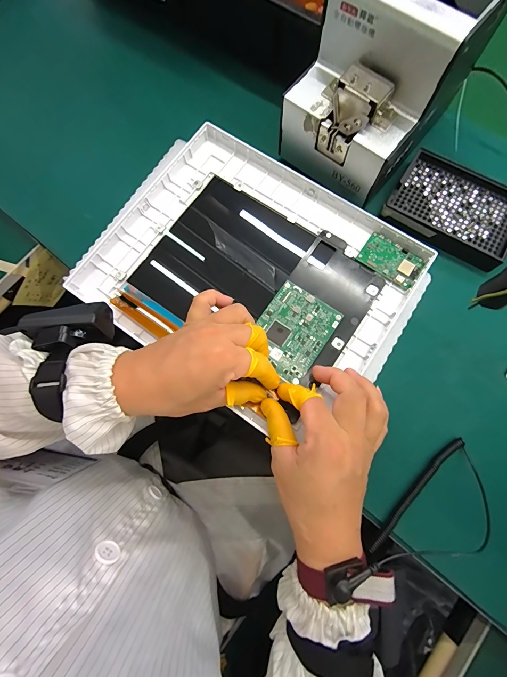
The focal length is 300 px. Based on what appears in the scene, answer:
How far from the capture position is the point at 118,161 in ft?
2.434

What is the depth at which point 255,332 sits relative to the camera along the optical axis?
0.254m

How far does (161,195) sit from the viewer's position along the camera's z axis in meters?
0.361

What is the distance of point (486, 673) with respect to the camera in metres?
0.351

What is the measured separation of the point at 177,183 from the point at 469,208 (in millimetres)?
340

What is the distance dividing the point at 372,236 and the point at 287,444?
239 millimetres

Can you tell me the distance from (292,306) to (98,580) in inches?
10.77

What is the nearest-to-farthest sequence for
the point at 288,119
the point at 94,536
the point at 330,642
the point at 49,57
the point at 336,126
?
the point at 330,642
the point at 94,536
the point at 336,126
the point at 288,119
the point at 49,57

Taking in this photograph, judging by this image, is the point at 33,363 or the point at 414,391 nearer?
the point at 33,363

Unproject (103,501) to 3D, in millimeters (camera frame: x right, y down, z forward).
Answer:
(-136, 148, 274)

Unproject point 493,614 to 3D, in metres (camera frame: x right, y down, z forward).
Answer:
(0.218, 0.251, 0.275)

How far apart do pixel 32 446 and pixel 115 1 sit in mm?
689

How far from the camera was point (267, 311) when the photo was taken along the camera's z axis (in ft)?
1.021

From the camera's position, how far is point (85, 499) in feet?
0.863

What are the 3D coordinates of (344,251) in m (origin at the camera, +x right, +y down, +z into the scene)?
(0.099, -0.094, 0.329)

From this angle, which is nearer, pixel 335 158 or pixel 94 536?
pixel 94 536

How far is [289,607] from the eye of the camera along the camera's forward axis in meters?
0.228

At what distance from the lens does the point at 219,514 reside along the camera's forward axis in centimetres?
41.6

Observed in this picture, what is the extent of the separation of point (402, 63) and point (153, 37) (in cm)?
50.2

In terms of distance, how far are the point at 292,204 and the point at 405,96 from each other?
0.455ft

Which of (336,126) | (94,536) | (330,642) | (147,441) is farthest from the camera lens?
(147,441)

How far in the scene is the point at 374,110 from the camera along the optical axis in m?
0.276

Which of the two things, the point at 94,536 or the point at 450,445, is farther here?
the point at 450,445
